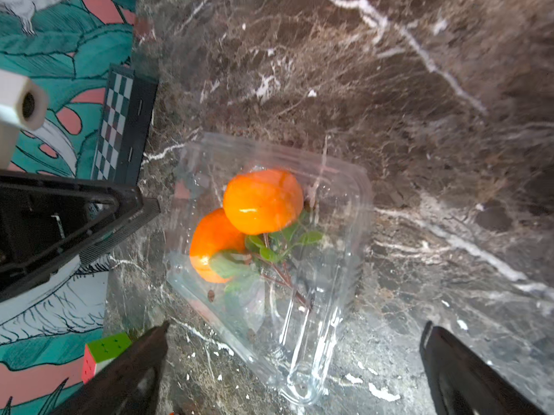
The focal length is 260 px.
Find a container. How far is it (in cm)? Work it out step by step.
Position in the image: (276, 320)
Edges: (236, 353), (285, 147)
Size in pixels = √((285 − 236)² + (353 − 147)²) = 212 px
Real size ≈ 20.5 cm
Depth = focal length × real size ÷ size in pixels = 260 × 20.5 ÷ 212 = 25.1 cm
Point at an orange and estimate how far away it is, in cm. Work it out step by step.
Position in the image: (263, 196)
Edges: (258, 171), (268, 232)
Size in pixels = √((268 − 258)² + (232 − 171)²) = 62 px
Real size ≈ 4.3 cm
Depth = focal length × real size ÷ size in pixels = 260 × 4.3 ÷ 62 = 18.0 cm
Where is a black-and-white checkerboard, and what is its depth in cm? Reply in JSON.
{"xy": [120, 83], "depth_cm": 43.2}
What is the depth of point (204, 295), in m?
0.313
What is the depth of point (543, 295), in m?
0.131
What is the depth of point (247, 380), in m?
0.258
